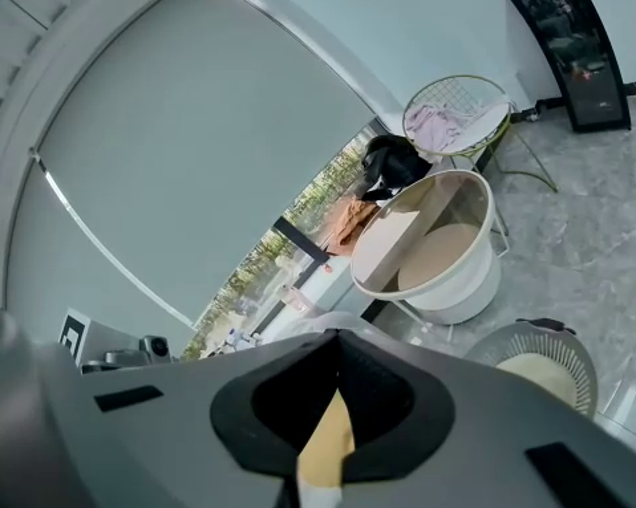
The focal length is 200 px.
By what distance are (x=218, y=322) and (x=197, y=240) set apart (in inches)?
33.70

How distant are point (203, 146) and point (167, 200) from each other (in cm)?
35.5

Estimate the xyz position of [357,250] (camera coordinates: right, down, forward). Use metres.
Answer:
(0.187, -0.017, 0.926)

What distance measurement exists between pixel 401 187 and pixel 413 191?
0.129 m

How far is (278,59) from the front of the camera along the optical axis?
2.813 ft

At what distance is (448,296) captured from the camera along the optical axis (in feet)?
2.094

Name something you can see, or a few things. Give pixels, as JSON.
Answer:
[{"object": "basket", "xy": [534, 366]}]

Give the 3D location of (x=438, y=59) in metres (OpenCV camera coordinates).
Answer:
(0.772, -1.269, 0.807)

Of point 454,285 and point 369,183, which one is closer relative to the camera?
point 454,285

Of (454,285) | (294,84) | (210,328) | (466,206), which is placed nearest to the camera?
(454,285)

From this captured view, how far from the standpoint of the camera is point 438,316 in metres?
0.697

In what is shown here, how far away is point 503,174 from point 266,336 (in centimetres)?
185.4

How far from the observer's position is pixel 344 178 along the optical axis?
141.0 centimetres

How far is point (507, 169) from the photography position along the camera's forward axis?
34.87 inches

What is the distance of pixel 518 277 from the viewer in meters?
0.589

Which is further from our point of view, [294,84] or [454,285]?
[294,84]

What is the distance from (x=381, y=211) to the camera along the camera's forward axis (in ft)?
3.149

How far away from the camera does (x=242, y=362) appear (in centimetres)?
7.7
